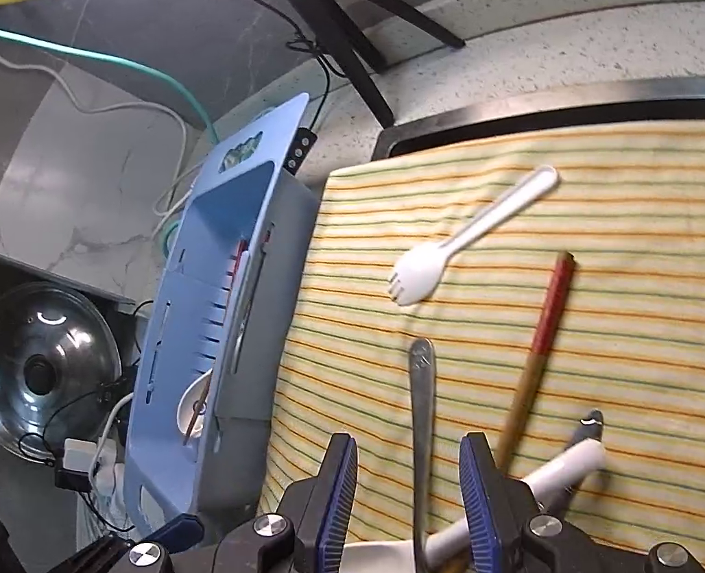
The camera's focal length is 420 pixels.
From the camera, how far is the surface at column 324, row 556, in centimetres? 7.0 centimetres
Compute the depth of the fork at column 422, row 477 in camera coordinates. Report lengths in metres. 0.180 metres
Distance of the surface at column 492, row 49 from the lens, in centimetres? 30.6 centimetres
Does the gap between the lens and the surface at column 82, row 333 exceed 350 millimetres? yes
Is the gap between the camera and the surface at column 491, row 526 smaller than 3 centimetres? no
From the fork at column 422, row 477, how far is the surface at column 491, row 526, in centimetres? 11.5 centimetres
